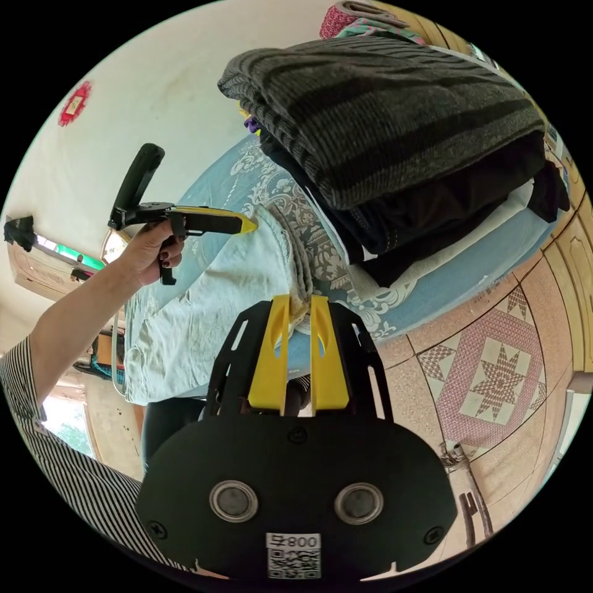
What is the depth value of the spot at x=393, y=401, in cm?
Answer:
62
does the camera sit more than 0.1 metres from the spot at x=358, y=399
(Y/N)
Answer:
N
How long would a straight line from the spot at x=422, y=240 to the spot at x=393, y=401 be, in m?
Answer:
0.75
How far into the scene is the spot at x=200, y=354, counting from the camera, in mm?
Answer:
324
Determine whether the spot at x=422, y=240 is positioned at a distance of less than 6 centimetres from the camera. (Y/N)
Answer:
N
